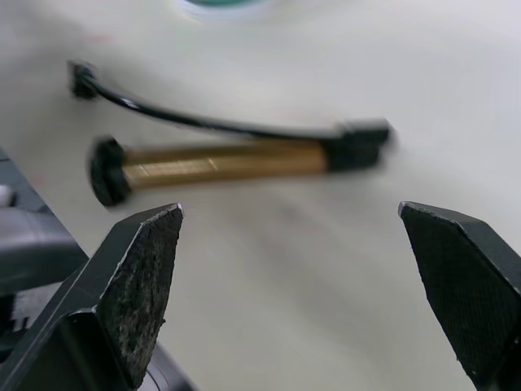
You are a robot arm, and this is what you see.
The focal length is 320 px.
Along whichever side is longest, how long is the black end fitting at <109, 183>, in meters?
0.045 m
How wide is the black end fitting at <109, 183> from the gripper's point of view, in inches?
0.8 in
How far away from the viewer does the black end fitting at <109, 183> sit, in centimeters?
20.5 cm
